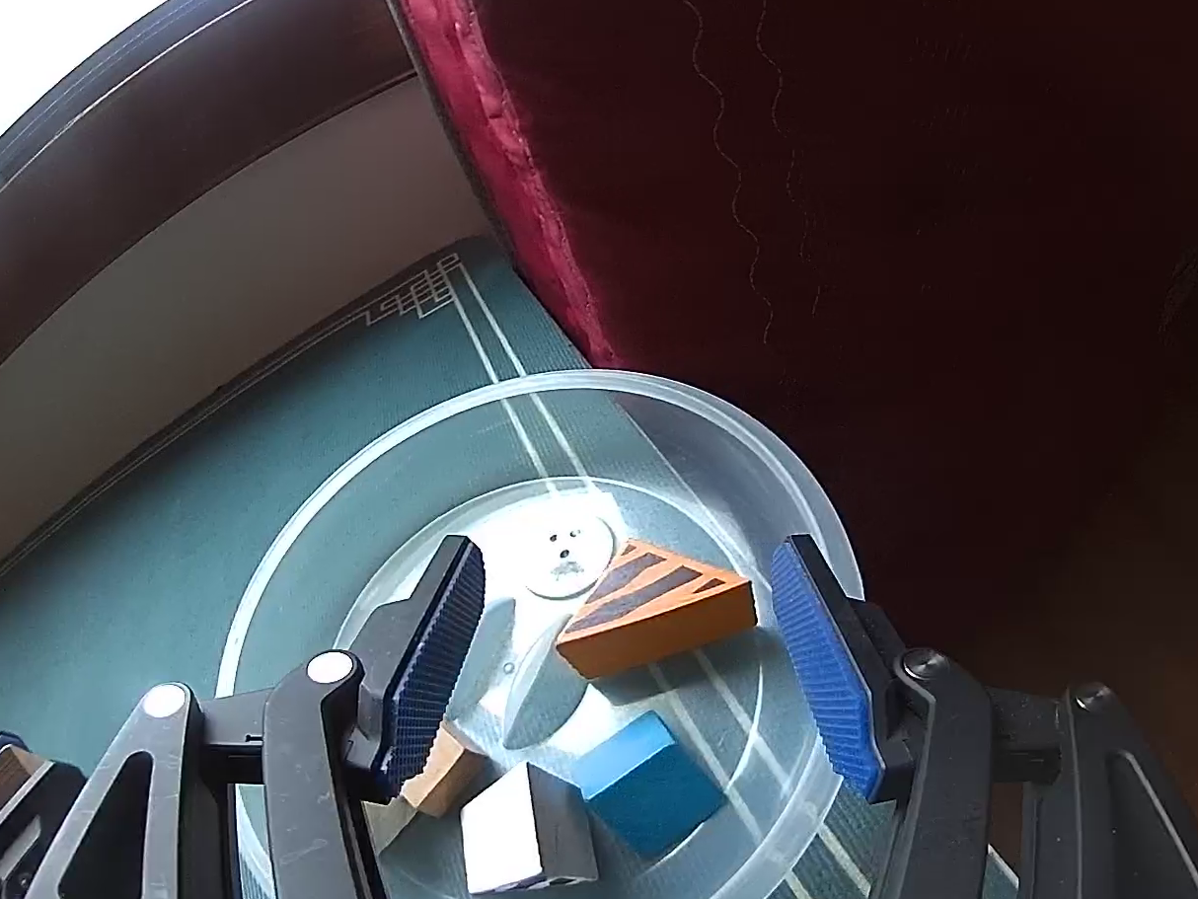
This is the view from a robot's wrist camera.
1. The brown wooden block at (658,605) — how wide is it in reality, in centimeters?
Approx. 4.9 centimeters
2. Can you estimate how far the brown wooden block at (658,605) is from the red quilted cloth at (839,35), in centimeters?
Approx. 21.9 centimeters
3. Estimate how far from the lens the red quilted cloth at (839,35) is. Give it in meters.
Approx. 0.203 meters
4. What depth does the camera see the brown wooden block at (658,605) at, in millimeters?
Approx. 163 millimeters
